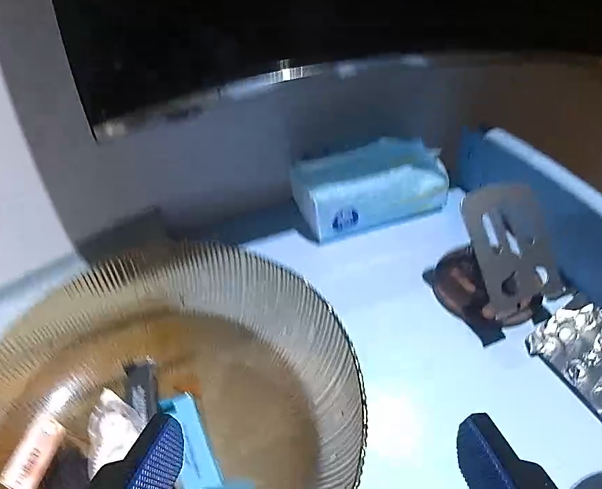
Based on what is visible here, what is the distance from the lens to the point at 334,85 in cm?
39.8

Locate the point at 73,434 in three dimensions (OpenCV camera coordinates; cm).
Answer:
(-16.9, 13.2, 25.8)

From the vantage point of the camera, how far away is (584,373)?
23.7cm

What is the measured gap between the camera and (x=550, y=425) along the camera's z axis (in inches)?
8.64

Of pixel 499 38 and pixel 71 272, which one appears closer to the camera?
pixel 499 38

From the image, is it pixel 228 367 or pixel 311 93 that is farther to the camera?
pixel 311 93

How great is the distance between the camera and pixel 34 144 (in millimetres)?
335

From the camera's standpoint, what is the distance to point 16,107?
12.18 inches

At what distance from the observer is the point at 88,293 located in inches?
11.41

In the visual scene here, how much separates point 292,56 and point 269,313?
173 millimetres

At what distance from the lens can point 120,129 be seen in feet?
0.857

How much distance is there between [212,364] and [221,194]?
19.4 centimetres

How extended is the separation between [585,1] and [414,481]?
0.430 m

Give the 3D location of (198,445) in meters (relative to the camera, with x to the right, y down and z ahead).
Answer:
(-0.063, 0.119, 0.231)

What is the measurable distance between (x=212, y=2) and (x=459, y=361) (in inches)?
11.33

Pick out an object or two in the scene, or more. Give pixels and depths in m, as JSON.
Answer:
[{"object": "pale blue table", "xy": [423, 369], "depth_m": 0.272}, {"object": "tissue pack", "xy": [367, 194], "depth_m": 0.378}, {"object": "foil blister pack", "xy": [585, 362], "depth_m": 0.243}, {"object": "metal stand", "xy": [508, 245], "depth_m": 0.277}]

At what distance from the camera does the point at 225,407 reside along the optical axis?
0.265m

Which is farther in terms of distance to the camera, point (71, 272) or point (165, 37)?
point (71, 272)
